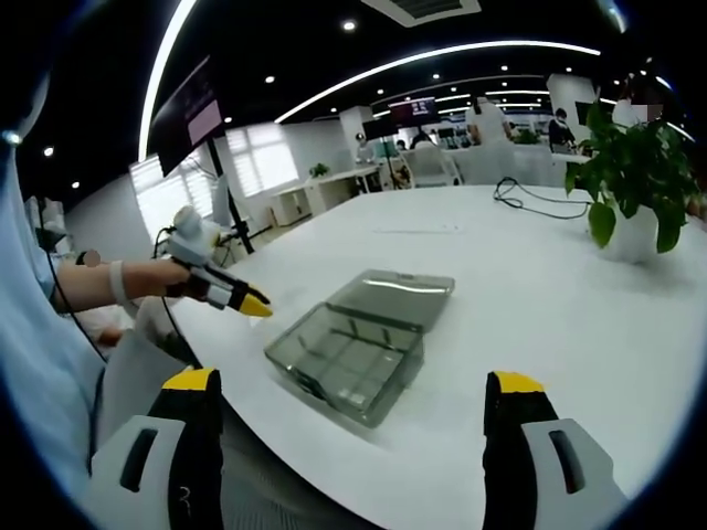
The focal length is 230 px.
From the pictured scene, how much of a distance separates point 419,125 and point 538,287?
272.1 centimetres

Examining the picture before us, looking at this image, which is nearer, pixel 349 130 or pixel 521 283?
pixel 521 283

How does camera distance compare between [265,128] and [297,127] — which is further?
[297,127]

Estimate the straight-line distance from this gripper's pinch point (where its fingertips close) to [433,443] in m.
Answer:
0.12

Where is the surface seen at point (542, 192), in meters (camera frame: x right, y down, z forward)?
(0.746, -0.307, 0.665)

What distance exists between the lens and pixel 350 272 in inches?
19.76

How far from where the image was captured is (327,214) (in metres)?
1.11

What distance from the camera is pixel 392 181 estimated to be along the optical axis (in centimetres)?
383.8

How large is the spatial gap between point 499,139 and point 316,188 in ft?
9.78

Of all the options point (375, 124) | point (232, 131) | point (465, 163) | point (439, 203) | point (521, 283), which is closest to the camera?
point (521, 283)

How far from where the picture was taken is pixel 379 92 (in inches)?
174.25

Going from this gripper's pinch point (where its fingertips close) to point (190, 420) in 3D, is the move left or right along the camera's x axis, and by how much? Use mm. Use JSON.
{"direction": "left", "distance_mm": 65}

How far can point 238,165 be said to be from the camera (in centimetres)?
428.7

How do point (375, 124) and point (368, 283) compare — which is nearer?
point (368, 283)

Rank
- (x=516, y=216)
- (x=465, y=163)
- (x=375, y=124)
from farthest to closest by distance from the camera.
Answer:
(x=375, y=124)
(x=465, y=163)
(x=516, y=216)

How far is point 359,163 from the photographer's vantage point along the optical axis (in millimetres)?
4229

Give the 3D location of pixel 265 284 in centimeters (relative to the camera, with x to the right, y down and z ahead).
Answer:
(-22.8, 3.7, 56.9)

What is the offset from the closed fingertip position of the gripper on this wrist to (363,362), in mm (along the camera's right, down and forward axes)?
(8, 53, 147)

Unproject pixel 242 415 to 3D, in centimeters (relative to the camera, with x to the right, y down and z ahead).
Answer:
(-14.2, 18.5, 22.9)

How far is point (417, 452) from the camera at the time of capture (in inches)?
6.13

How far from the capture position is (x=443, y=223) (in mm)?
615

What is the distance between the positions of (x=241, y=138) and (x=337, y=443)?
5.68 m

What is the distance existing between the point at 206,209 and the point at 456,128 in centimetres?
611.1

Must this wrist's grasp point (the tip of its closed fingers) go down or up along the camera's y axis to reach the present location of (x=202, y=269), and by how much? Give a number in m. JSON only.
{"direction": "up", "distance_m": 0.062}

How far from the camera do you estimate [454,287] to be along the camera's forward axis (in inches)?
12.72

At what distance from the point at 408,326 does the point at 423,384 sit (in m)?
0.07

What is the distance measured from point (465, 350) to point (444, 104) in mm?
6512
